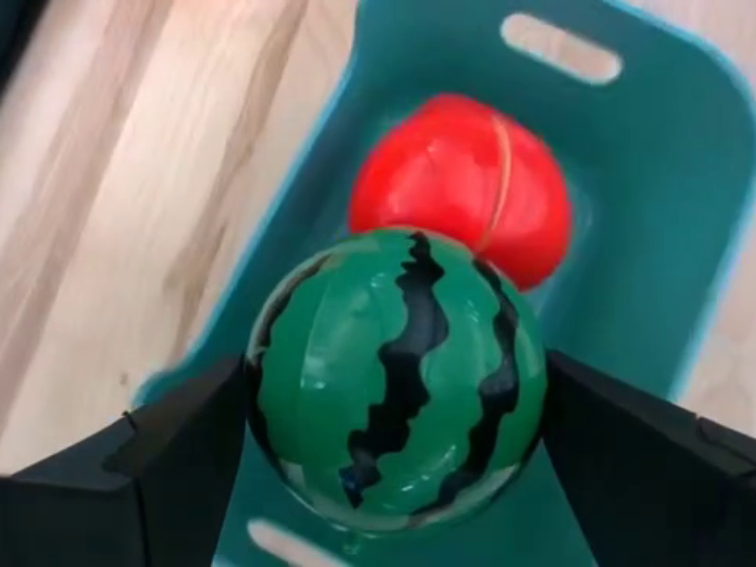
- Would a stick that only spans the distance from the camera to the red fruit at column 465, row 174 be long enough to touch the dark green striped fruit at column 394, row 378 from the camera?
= yes
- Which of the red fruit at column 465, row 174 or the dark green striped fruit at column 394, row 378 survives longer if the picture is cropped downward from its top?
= the dark green striped fruit
